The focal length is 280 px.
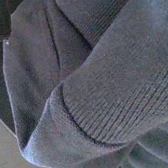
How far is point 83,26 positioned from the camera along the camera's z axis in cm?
10.9

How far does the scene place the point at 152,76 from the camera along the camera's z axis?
0.213 feet

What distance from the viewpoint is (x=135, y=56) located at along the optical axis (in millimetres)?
67

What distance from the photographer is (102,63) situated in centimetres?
7.3

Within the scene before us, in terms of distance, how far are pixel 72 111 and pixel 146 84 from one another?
0.020 meters

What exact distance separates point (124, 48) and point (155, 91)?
0.013m

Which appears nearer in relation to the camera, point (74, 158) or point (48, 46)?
point (74, 158)

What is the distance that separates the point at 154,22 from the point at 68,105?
30 millimetres

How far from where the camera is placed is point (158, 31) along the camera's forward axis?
0.064 metres

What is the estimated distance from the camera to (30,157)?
4.51 inches

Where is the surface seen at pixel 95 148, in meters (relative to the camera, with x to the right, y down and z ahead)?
(0.003, 0.017, 0.078)

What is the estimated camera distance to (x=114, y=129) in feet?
0.235

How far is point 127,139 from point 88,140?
10 millimetres

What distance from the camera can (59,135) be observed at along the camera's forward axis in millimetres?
83

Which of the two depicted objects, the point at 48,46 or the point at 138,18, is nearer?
the point at 138,18

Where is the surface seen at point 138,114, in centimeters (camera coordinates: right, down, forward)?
(1.3, 0.7, 6.9)

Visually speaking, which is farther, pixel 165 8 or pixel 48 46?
pixel 48 46

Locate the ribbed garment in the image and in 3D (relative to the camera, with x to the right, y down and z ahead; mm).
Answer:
[146,70], at (14, -3, 66)
